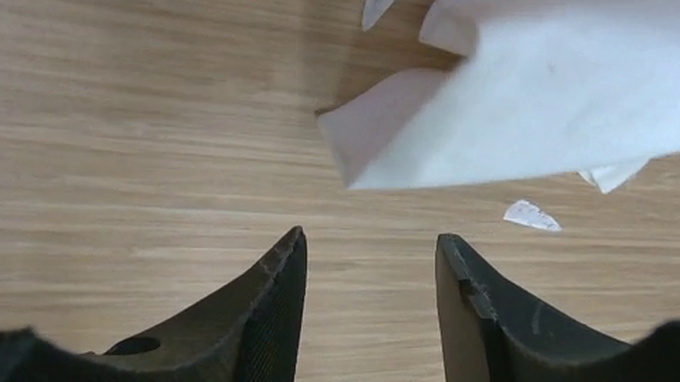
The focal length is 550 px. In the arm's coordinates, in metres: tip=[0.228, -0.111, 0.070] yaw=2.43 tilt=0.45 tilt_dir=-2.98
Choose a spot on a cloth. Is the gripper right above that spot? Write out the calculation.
Cloth: pixel (637, 9)
Where the gripper would land: (332, 155)
Error right in the picture ≈ 0.080 m
Error up in the picture ≈ 0.054 m
Picture right, in the arm's axes = (cos(yaw), sin(yaw)) = (cos(2.43), sin(2.43)) = (-0.757, 0.653)
Picture up, in the arm's axes = (-sin(yaw), cos(yaw)) = (-0.653, -0.757)
Move = error right × picture right + error up × picture up = 0.080 × (-0.757, 0.653) + 0.054 × (-0.653, -0.757) = (-0.096, 0.011) m
New position = tip + move = (0.228, -0.111) + (-0.096, 0.011) = (0.132, -0.100) m
Length of the move = √((-0.096)² + 0.011²) = 0.097 m
Lined up (within 0.02 m)? 0.097 ≥ 0.02, so no
